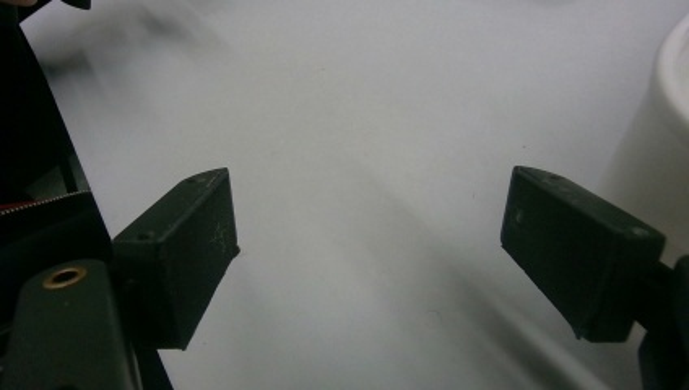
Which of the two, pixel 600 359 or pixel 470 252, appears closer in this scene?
pixel 600 359

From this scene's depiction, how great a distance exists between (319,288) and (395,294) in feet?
0.110

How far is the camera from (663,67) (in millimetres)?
61

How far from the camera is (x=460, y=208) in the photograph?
0.154 metres

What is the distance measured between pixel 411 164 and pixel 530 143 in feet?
0.177

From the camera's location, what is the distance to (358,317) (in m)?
0.143

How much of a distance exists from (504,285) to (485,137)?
2.82 inches

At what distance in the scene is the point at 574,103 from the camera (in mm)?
165

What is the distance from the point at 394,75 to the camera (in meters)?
0.207

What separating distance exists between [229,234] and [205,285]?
0.020m

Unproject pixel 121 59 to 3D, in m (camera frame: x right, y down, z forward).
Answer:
(-0.198, -0.120, 0.311)

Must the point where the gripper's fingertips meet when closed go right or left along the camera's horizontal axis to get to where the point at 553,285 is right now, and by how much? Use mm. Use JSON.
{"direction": "right", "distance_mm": 40}

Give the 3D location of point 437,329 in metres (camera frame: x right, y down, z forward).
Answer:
(0.035, 0.050, 0.132)

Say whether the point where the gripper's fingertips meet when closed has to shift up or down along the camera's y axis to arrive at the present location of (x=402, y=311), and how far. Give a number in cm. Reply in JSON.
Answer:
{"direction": "down", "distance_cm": 3.9}

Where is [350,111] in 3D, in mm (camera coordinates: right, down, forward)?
(4, -48, 202)

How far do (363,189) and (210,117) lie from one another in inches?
4.96

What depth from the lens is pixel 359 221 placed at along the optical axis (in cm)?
16.5

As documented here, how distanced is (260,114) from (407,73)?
0.305ft

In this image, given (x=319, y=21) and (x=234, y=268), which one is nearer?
(x=234, y=268)

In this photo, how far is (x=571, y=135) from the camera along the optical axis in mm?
157

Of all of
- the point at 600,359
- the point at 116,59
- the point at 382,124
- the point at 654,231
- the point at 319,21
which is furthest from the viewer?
the point at 116,59

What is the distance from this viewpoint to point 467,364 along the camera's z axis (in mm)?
124

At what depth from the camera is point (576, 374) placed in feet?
0.373

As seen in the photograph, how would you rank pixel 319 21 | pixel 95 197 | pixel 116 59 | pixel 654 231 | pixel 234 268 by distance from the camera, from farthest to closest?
pixel 116 59
pixel 319 21
pixel 95 197
pixel 234 268
pixel 654 231

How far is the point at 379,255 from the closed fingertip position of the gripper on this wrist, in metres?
0.046

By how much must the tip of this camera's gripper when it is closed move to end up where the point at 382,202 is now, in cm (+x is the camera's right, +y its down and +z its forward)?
(0.9, -0.3, 5.4)
